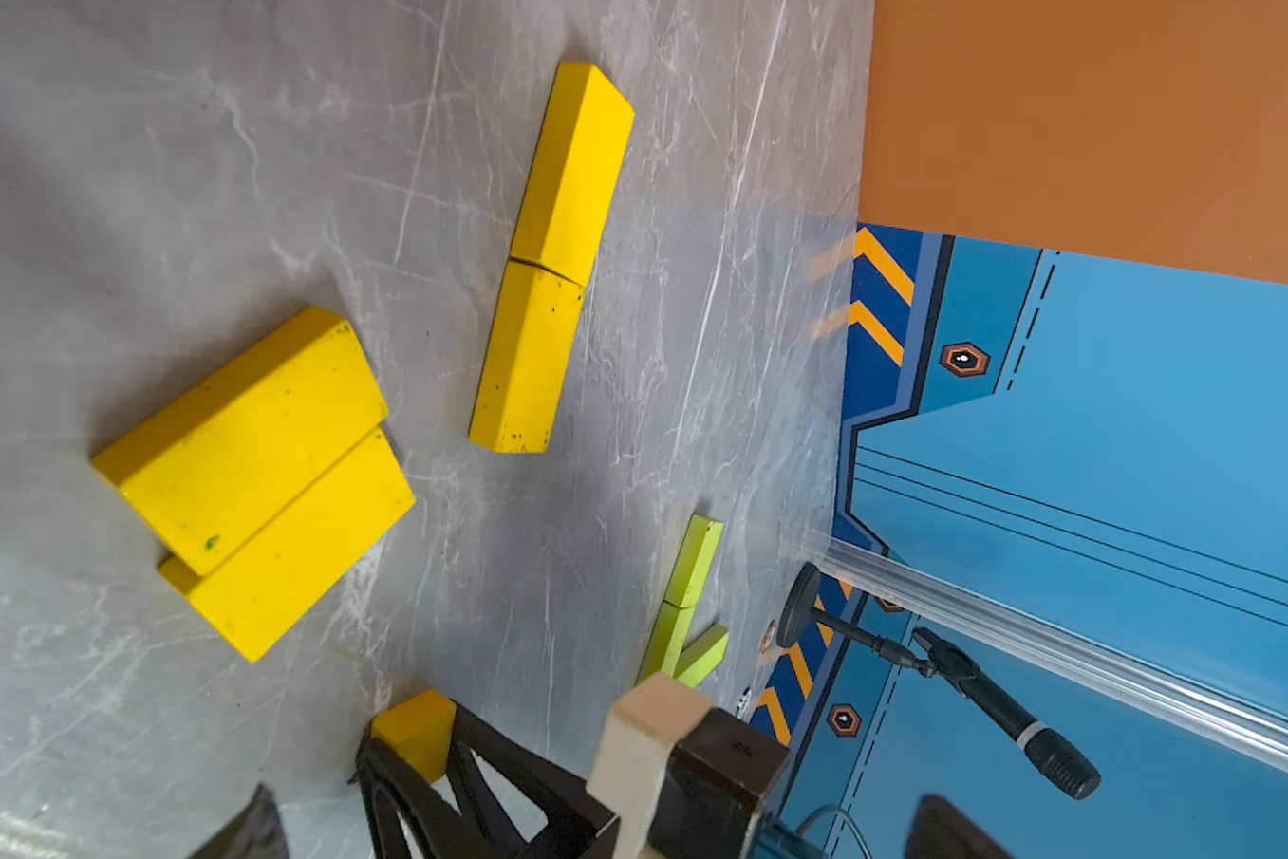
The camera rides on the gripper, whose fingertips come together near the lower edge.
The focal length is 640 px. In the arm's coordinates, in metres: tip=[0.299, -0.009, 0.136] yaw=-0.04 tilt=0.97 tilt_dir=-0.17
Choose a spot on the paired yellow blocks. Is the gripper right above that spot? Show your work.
Paired yellow blocks: pixel (253, 476)
Going straight down, the gripper lands at: (219, 555)
Offset right in the picture ≈ 0.012 m
Offset up in the picture ≈ 0.014 m
Picture right, in the arm's axes = (cos(yaw), sin(yaw)) = (cos(-0.04), sin(-0.04)) = (0.999, -0.040)
Picture up, in the arm's axes = (-sin(yaw), cos(yaw)) = (0.040, 0.999)
Move = offset right × picture right + offset up × picture up = 0.012 × (0.999, -0.040) + 0.014 × (0.040, 0.999) = (0.013, 0.014) m
New position = tip + move = (0.299, -0.009) + (0.013, 0.014) = (0.312, 0.005) m
Distance to move = √(0.013² + 0.014²) = 0.019 m
Lined up (within 0.02 m)? 0.019 < 0.02, so yes
